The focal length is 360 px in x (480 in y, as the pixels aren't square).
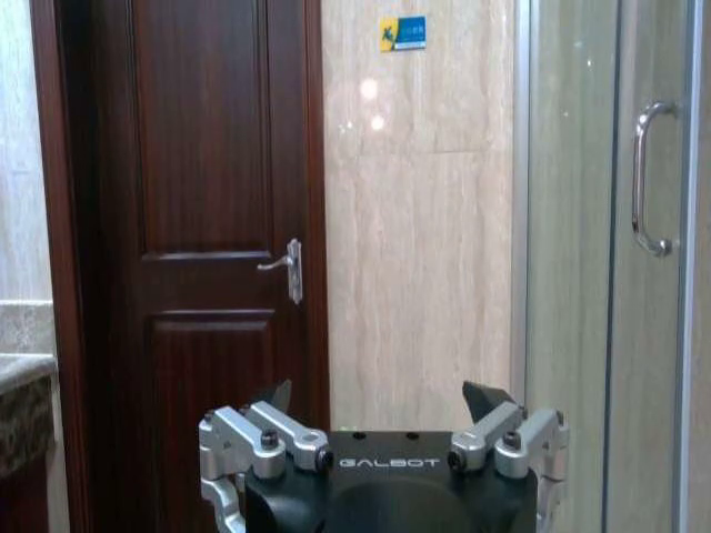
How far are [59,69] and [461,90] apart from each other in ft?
3.664

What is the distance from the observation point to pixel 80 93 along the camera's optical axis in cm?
106.6

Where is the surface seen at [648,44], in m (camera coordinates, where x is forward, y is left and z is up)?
(0.483, -0.391, 0.228)

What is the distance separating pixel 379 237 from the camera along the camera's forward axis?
981mm

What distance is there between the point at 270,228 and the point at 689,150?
94.7 centimetres

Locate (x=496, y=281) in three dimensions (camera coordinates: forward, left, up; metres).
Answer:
(0.966, -0.369, -0.021)

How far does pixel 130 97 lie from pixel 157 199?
0.246 metres

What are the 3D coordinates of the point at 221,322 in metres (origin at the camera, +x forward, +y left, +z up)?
(1.141, 0.435, -0.123)

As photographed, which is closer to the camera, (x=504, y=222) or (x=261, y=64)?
(x=504, y=222)

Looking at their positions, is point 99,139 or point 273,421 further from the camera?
point 99,139

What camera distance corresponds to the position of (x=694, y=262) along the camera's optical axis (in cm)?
45.7

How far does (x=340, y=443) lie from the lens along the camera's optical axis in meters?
0.135

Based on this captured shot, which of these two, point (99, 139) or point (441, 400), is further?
point (99, 139)

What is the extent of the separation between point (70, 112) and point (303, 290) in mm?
775

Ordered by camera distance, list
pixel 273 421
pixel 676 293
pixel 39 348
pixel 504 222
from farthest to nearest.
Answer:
pixel 39 348
pixel 504 222
pixel 676 293
pixel 273 421

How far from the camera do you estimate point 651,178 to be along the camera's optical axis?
48.5 cm

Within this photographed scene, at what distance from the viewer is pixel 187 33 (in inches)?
42.61

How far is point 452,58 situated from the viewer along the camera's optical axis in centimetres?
94.3

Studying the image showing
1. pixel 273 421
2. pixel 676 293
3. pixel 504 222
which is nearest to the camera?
pixel 273 421

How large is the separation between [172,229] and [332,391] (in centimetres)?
63.3

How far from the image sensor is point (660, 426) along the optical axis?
52.1cm

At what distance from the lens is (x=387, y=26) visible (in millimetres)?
951

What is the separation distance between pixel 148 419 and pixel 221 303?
1.295 ft
